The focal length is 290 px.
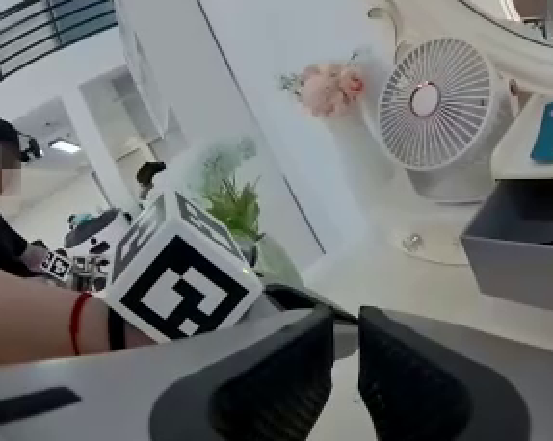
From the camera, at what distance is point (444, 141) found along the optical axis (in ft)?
0.79

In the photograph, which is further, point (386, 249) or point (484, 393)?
point (386, 249)

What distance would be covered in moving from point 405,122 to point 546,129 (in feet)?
0.48

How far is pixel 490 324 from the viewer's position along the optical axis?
0.792ft

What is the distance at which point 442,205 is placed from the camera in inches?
11.99

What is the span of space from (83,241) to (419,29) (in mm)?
2361

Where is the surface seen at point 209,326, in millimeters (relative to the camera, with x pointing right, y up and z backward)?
(-39, -60, -169)

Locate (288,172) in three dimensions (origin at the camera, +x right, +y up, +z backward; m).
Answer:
(0.040, 0.176, -1.071)

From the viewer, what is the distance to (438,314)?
29.4 centimetres

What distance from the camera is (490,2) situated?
8.50 inches

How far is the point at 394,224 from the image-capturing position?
1.334 feet

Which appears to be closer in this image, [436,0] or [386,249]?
[436,0]

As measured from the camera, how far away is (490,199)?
0.17 meters

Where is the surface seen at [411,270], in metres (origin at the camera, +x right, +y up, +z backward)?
(0.186, -0.076, -0.385)

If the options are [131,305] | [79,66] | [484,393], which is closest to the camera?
[484,393]

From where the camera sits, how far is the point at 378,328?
0.09m

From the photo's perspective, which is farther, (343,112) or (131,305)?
(343,112)

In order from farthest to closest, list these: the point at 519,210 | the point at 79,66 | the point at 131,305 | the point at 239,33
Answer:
the point at 79,66
the point at 239,33
the point at 519,210
the point at 131,305

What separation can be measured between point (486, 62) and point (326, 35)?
386 millimetres

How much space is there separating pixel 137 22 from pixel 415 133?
1.04m

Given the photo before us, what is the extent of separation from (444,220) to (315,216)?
0.80 meters

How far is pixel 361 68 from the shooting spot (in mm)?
395

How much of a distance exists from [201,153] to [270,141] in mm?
722
